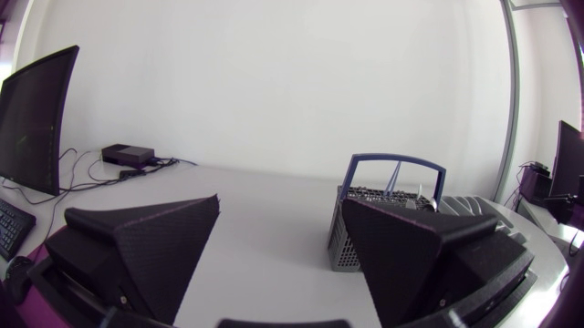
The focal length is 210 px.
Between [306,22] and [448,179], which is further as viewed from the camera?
[448,179]

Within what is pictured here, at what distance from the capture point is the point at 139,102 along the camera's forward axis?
0.75 meters

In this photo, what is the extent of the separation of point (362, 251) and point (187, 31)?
0.92m

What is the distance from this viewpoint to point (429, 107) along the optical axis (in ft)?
2.47

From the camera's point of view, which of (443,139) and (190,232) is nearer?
(190,232)

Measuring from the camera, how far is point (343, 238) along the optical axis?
309 millimetres

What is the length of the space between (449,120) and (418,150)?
0.809 feet

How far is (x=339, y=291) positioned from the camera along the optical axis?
0.909 ft

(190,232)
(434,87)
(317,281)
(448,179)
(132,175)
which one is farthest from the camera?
(448,179)

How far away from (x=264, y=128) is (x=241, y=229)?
1.418ft

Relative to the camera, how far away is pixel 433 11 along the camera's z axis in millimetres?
636

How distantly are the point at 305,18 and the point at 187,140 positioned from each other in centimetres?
67.9

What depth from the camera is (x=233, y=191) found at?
618mm

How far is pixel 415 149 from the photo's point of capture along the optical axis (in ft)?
2.61

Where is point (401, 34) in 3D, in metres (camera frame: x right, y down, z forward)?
(0.507, -0.490, 0.680)

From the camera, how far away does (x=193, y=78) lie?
735mm

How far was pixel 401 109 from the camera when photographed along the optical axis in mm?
759

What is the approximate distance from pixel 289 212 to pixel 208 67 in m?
0.61

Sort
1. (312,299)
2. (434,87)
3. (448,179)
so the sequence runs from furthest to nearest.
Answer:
(448,179), (434,87), (312,299)

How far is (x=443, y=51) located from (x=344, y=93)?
595mm

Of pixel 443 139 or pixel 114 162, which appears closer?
pixel 114 162

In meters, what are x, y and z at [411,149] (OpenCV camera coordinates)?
(0.573, 0.006, 0.796)

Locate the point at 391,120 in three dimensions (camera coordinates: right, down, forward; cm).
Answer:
(44.5, -11.5, 77.0)
